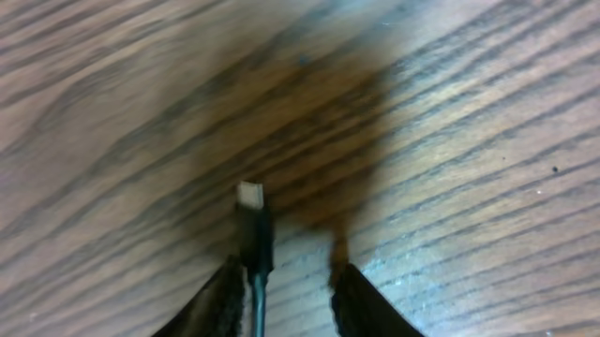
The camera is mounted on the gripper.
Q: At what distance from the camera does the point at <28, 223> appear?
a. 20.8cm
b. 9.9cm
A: b.
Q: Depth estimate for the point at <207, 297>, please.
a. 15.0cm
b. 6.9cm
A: b.
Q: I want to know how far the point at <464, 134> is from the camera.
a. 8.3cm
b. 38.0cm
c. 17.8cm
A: a.
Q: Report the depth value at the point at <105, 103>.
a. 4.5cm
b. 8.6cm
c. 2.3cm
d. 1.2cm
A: b.
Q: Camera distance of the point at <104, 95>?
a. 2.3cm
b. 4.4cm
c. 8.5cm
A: c.
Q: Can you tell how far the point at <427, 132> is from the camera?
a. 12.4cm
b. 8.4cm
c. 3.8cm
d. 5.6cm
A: b.
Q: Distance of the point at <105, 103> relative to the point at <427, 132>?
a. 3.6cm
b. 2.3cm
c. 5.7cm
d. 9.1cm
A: d.
